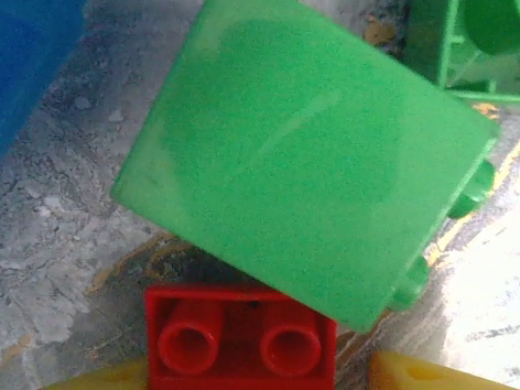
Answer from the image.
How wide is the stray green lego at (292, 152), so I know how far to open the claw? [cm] 3.8 cm
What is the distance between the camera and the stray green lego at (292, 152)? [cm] 5.2 cm
